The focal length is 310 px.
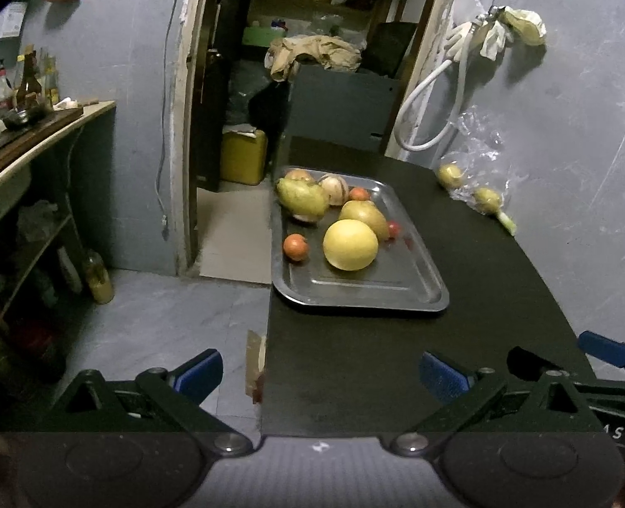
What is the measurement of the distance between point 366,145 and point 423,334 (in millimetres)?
1210

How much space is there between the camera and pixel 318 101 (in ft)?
3.995

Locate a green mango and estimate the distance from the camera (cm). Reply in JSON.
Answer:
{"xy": [301, 198], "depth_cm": 38.4}

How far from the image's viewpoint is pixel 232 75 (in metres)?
1.633

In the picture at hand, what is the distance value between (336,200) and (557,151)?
0.462 m

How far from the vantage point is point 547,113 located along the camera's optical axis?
45.9 cm

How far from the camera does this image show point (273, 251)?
1.106 feet

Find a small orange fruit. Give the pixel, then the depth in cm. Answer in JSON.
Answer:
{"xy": [295, 247], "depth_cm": 33.7}

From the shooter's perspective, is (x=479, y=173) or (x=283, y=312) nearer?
(x=283, y=312)

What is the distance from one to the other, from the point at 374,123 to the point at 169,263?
108.9 cm

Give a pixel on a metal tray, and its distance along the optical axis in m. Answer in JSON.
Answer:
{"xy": [419, 299], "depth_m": 0.344}

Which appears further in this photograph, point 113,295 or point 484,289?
point 113,295

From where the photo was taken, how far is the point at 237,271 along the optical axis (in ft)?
4.502

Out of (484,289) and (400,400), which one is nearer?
(400,400)

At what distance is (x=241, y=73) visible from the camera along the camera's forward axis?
1.648m

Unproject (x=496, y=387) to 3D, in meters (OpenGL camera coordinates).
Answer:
(0.057, -0.041, -0.077)

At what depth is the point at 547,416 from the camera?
0.055 meters

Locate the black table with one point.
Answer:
(465, 364)

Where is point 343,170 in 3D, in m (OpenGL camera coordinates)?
(0.060, 0.162, -0.586)

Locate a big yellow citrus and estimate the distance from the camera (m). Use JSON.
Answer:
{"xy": [350, 245], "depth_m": 0.327}

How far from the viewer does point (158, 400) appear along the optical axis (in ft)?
0.231

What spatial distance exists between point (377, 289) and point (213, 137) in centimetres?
161.5
